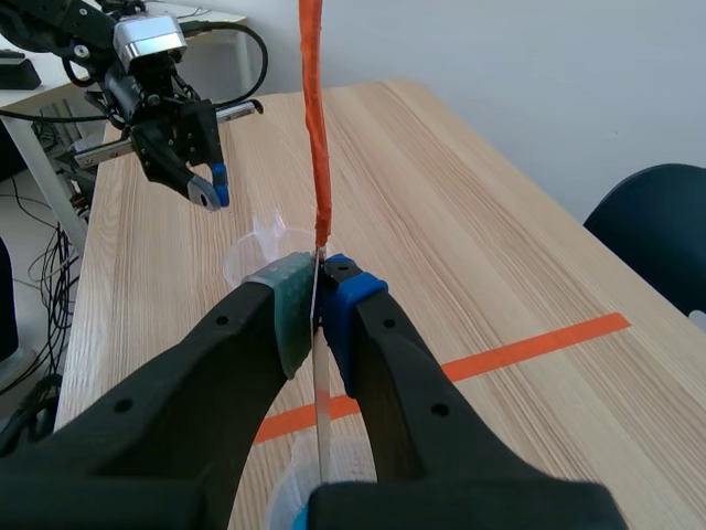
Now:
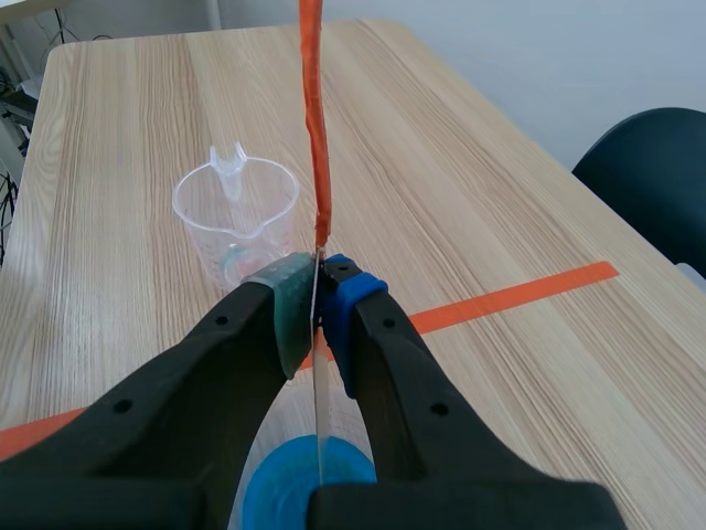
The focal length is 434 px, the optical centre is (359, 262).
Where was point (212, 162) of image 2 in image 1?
[254, 231]
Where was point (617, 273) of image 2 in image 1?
[628, 324]
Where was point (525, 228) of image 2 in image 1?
[540, 281]
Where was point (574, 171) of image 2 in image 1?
[585, 224]
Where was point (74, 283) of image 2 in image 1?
[133, 337]
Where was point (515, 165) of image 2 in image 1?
[529, 219]
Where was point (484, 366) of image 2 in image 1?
[503, 415]
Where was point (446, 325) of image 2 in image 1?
[466, 376]
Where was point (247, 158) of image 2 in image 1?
[285, 228]
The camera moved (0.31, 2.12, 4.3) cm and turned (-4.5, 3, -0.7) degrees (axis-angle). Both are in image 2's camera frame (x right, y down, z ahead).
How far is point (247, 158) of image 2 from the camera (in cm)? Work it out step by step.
In image 1: (285, 228)
Lens distortion: small
Corrected for the turn = (285, 228) rotated by (4.5, -3, 0.7) degrees = (261, 192)
Shift in y = 192 - 158 = 34 px
Pixels from centre = 192 - 262 = -70 px
Depth = (focal length * move down - pixels from centre * move ahead) / shift = (434 * 2.12 - (-70) * 4.3) / 34 = (920.08 - (-301)) / 34 = 1221.08 / 34 = 35.9 cm
